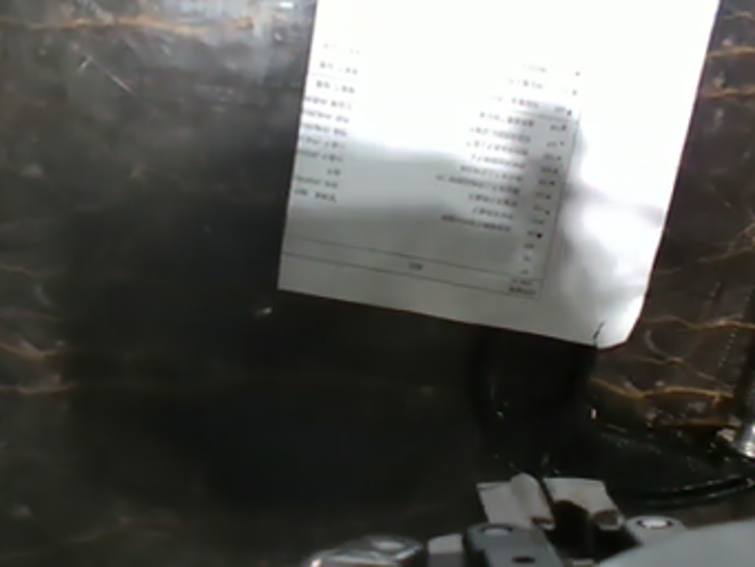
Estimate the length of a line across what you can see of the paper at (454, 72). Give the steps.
True span ≈ 15.2 cm
Edge pixels: (312, 48), (690, 114)
Span in the image = sqrt((690 - 312)^2 + (114 - 48)^2) = 384 px
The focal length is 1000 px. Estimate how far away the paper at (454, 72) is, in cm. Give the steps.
Distance = focal length * true span / span in the image = 1000 * 15.2 / 384 = 39.6 cm
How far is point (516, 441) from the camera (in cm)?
43.9
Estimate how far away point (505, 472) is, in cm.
44.5
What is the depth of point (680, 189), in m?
0.42
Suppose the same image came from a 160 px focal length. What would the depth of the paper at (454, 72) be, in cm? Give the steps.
Distance = focal length * true span / span in the image = 160 * 15.2 / 384 = 6.3 cm
